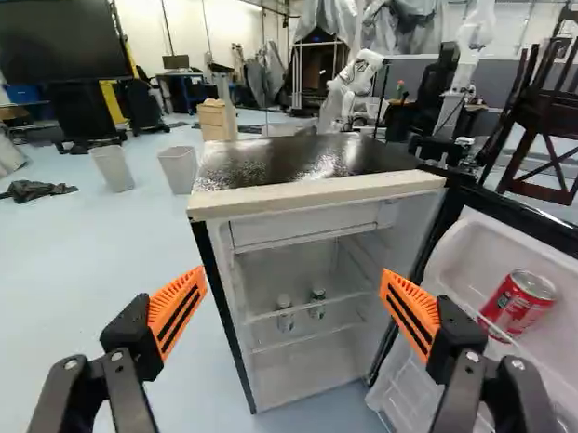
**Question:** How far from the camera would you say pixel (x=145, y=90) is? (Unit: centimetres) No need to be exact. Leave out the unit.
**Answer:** 415

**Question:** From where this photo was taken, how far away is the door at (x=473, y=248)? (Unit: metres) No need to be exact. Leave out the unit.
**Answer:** 0.37

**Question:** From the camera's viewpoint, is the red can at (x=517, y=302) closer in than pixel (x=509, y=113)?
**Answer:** yes

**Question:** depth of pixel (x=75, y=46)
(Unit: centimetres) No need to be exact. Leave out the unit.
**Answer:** 276

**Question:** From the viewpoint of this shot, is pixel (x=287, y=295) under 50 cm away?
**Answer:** no

